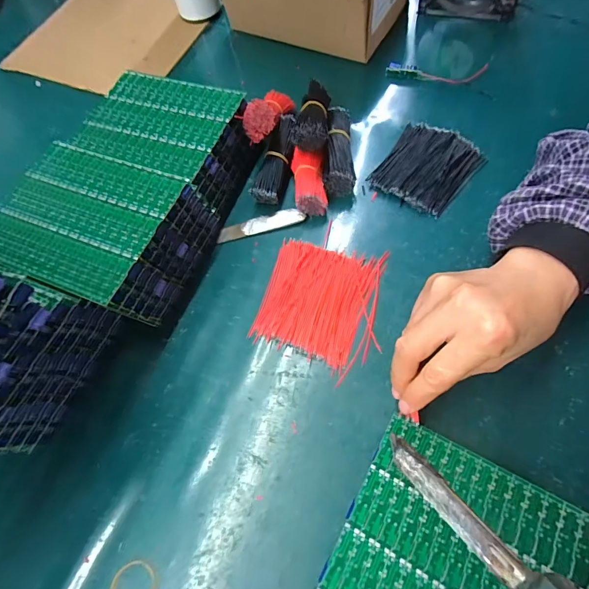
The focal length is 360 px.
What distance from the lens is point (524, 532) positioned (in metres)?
0.234

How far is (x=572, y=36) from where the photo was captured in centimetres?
43.5

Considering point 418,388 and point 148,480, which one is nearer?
point 418,388

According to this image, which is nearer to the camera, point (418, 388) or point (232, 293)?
point (418, 388)

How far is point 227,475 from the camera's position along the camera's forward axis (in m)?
0.285

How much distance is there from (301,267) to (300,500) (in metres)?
0.189

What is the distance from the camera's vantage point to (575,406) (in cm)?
27.0

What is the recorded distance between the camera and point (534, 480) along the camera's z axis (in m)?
0.255

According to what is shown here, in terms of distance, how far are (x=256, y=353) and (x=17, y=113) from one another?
1.575ft

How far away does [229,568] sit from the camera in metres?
0.259

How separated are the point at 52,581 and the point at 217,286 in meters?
0.246

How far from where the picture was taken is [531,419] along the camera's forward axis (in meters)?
0.272

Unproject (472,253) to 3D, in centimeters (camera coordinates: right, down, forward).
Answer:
(16.5, -3.9, 33.2)

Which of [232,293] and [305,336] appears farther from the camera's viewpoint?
[232,293]

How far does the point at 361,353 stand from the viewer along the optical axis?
0.309m

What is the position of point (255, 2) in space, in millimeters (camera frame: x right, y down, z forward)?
(-48, -369, 450)

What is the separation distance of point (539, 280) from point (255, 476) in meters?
0.246

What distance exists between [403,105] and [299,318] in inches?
11.40

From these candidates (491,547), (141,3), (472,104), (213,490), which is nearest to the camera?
(491,547)

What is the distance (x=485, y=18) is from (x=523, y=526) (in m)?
0.566

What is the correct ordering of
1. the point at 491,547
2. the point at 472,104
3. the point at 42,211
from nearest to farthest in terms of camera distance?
the point at 491,547, the point at 42,211, the point at 472,104

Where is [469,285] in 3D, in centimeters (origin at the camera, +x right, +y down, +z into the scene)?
(11.2, -0.6, 22.9)

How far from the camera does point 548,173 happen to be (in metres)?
0.286
